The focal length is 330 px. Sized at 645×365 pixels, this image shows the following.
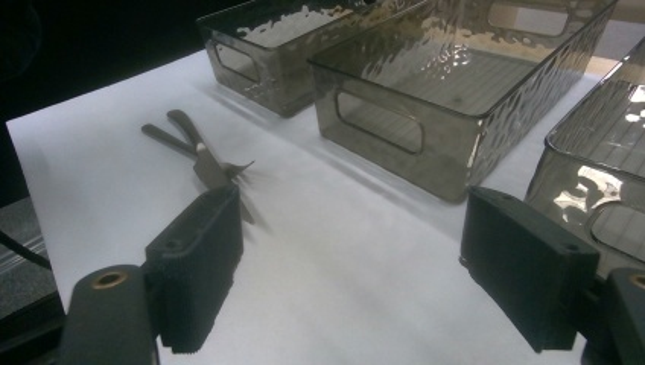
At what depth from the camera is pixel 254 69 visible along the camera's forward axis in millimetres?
341

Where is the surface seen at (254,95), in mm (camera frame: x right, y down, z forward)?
(-75, -100, 372)

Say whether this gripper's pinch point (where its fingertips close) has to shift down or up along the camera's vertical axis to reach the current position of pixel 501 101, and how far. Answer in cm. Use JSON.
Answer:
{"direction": "up", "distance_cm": 5.8}

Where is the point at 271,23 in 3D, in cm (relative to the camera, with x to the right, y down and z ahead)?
(-6.9, -22.1, 45.4)

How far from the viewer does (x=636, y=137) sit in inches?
10.65

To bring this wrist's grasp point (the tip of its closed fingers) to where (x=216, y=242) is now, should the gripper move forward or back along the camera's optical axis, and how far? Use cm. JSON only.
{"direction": "back", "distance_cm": 3.3}

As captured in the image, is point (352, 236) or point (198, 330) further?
point (352, 236)

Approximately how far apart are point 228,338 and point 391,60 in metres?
0.302

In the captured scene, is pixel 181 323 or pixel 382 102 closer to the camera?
pixel 181 323

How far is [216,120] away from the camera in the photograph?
366mm

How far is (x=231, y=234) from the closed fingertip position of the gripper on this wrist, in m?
0.040

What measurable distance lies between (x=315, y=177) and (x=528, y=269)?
21.5 cm

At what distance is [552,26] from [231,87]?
0.366 metres

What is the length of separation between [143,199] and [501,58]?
0.418 metres

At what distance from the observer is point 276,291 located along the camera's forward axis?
20.8cm

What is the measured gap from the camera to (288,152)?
0.310 metres

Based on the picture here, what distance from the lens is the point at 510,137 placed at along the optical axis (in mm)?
251

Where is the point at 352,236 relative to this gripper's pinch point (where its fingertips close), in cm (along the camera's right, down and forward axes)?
(1.3, 2.9, 12.0)

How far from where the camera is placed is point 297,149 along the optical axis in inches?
12.27

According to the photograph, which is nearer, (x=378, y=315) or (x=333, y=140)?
(x=378, y=315)

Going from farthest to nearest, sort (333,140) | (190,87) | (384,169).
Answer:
(190,87)
(333,140)
(384,169)

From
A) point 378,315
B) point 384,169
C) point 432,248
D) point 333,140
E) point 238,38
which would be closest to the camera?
point 378,315

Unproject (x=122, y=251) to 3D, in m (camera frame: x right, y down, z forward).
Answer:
(-0.148, 0.051, 0.245)

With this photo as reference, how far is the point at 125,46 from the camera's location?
0.902 m

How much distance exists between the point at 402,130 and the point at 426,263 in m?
0.132

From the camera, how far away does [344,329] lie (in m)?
0.186

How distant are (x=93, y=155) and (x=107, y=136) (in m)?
0.035
